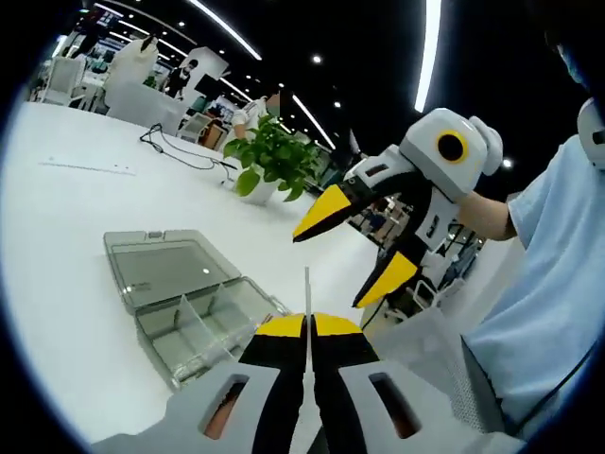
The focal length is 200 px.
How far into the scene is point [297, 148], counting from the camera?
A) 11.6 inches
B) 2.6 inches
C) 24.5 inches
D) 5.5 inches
C
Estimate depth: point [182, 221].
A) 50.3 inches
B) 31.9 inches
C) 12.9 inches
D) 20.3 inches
C
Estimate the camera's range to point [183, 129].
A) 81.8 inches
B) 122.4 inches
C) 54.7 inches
A
